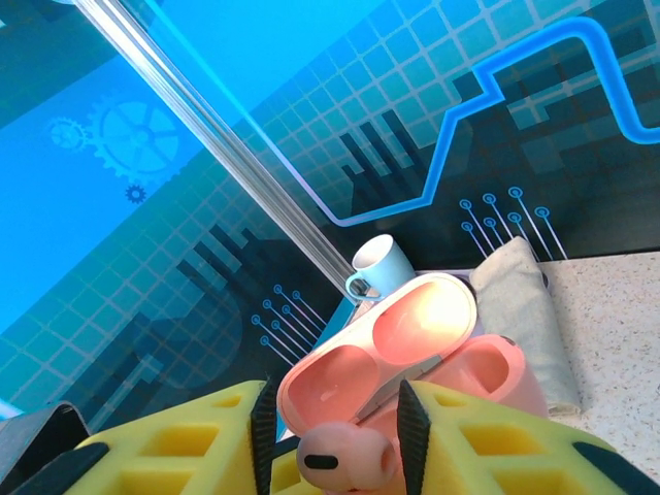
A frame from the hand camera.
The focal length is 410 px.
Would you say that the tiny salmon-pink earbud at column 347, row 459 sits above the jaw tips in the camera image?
no
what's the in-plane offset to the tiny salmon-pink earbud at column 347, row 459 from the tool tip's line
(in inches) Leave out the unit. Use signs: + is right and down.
[0.1, 0.4]
